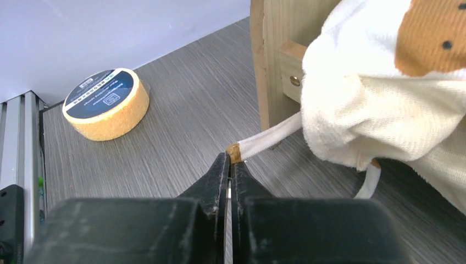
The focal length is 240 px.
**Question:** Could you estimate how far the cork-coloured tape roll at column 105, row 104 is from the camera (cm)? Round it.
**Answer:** Close to 30 cm.

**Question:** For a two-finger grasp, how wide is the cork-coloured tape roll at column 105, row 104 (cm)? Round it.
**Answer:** Probably around 10 cm.

